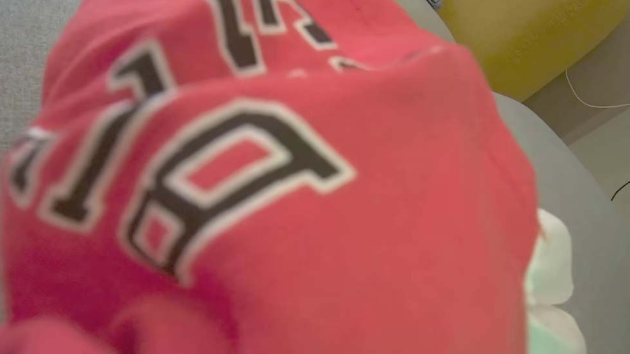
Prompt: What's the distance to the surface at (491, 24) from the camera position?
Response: Roughly 75.2 centimeters.

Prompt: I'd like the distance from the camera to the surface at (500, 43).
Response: The depth is 74.4 centimeters.

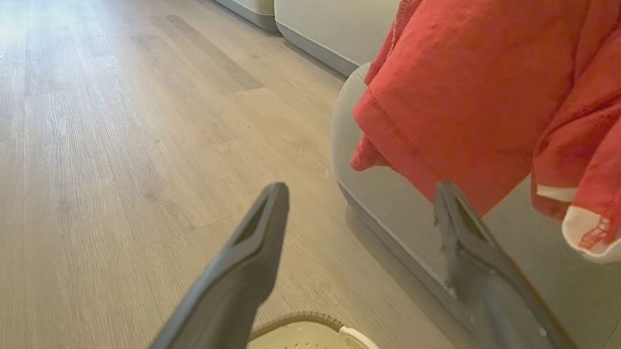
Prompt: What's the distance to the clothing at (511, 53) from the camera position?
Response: Roughly 16.8 centimeters.

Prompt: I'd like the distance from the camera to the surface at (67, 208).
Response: The depth is 86.9 centimeters.

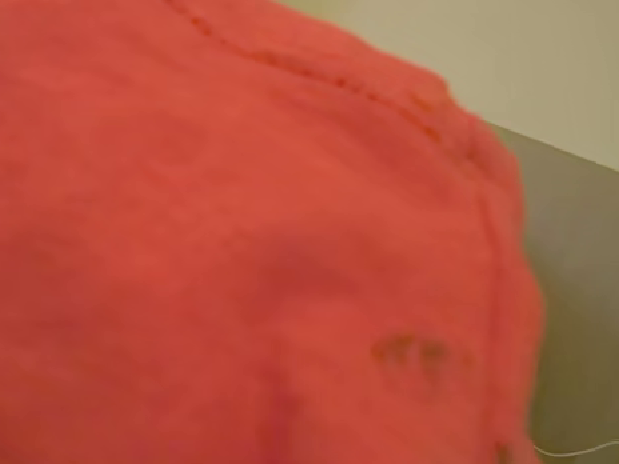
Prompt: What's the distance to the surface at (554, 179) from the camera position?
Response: Roughly 122.0 centimeters.

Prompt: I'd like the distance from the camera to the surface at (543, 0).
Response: The depth is 168.0 centimeters.

